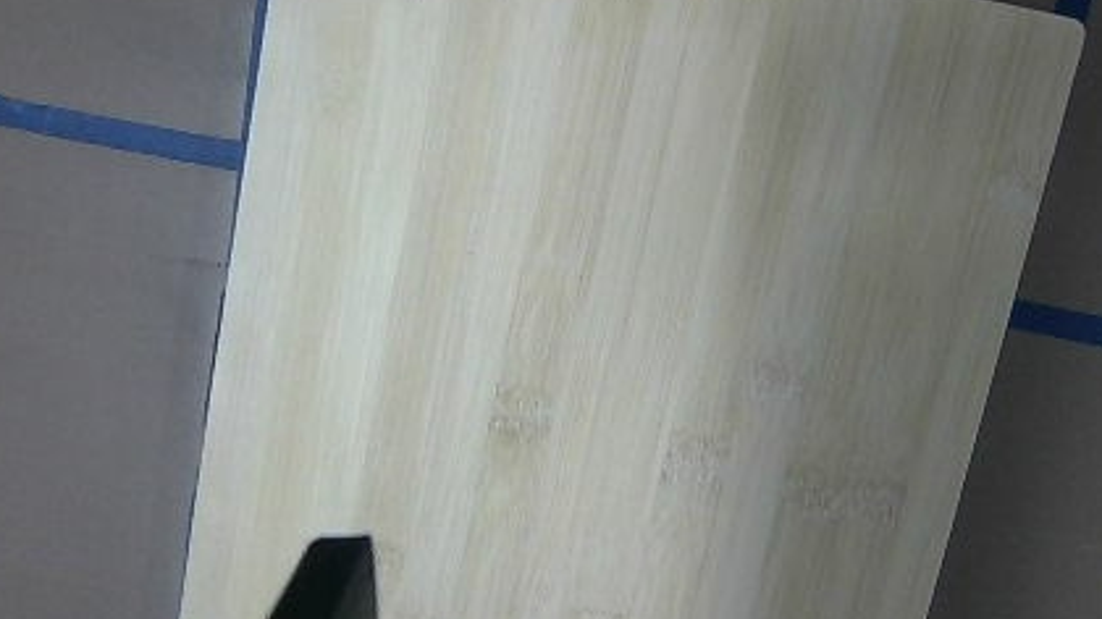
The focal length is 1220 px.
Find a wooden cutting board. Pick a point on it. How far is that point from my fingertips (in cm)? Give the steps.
Where the fingertips would meet: pixel (736, 569), depth ≈ 16.0 cm
Wooden cutting board: pixel (631, 245), depth ≈ 37.5 cm
Ahead = object depth - fingertip depth = 37.5 - 16.0 = 21.5 cm
Right of the fingertips ≈ -1.6 cm
Down from the fingertips ≈ -2.3 cm
Distance = √(ahead² + right² + down²) = √(21.5² + (-1.6)² + (-2.3)²) = 21.7 cm
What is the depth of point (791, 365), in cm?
37.8
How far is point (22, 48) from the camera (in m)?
0.394
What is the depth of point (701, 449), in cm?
38.5
